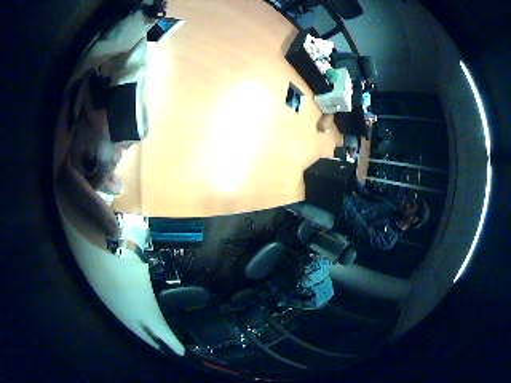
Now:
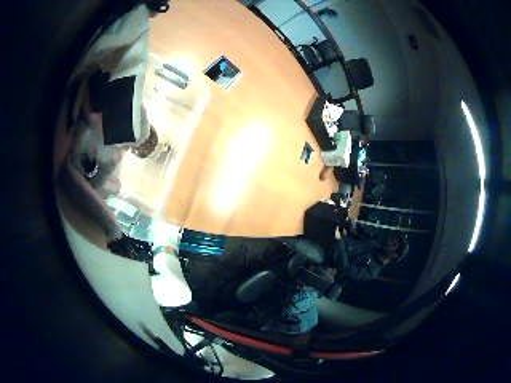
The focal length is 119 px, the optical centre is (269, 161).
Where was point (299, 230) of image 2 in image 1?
[300, 195]
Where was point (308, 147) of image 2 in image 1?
[296, 90]
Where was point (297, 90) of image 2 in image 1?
[265, 24]
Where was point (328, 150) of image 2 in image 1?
[322, 93]
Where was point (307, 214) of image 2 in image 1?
[307, 175]
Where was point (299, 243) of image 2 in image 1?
[304, 208]
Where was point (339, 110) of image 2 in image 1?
[328, 44]
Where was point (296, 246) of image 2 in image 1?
[301, 212]
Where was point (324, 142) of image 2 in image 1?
[316, 82]
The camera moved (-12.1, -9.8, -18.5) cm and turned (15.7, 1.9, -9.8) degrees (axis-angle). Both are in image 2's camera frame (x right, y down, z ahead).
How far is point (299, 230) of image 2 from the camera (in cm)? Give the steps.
Match in image 1: (300, 195)
Lens distortion: too large to triangulate
Depth by eye ≈ 88.9 cm
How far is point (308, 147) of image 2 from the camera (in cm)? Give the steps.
Match in image 1: (296, 90)
Lens distortion: too large to triangulate
Depth by eye ≈ 92.3 cm
